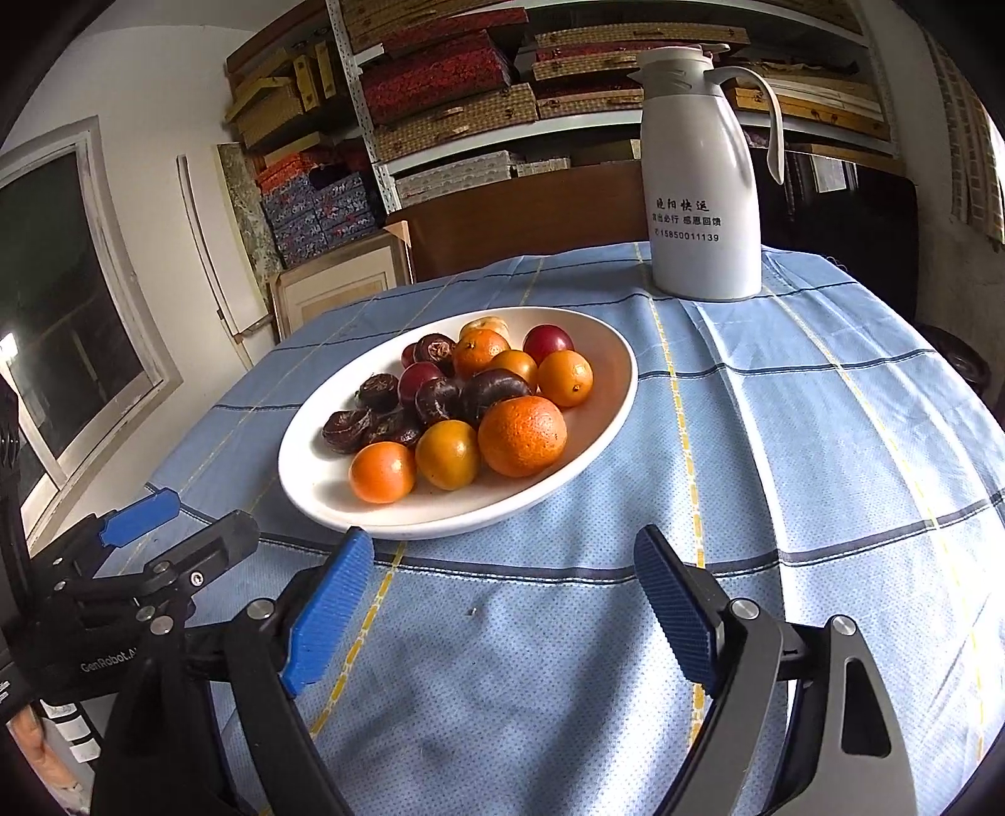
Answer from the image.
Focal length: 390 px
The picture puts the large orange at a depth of 18.7 cm.
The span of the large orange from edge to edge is 4.6 cm.
